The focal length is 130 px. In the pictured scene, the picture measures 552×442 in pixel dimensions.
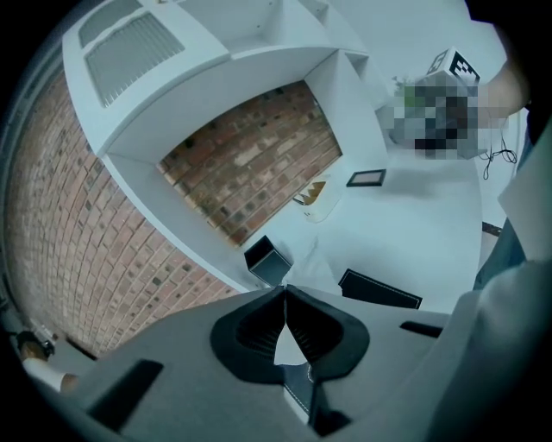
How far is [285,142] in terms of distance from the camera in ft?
1.747

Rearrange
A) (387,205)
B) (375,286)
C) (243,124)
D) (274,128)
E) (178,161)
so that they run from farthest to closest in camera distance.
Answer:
(274,128) → (243,124) → (178,161) → (387,205) → (375,286)

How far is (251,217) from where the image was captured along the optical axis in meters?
0.564

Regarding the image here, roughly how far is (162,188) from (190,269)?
1.300 ft

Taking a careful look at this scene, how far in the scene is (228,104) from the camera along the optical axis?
1.053ft

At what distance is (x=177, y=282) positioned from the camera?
0.482 m

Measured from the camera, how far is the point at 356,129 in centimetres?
43.2

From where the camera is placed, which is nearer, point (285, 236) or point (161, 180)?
point (161, 180)

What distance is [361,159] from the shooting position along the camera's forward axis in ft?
1.712

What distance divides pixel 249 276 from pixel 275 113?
2.140 feet

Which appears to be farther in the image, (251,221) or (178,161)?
(251,221)

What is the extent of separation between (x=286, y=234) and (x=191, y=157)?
47.0 cm

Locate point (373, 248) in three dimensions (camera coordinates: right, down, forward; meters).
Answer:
(0.238, 0.069, 0.289)

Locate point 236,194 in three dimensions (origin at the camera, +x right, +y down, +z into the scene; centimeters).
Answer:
(-17.6, -10.9, 51.2)

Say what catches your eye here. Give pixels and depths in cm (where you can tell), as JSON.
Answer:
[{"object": "tissue", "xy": [316, 265]}, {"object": "box", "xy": [379, 289], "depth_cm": 14.5}]

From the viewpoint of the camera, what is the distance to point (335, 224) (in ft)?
1.376

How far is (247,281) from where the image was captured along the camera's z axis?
33.3cm

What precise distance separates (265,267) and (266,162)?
422mm
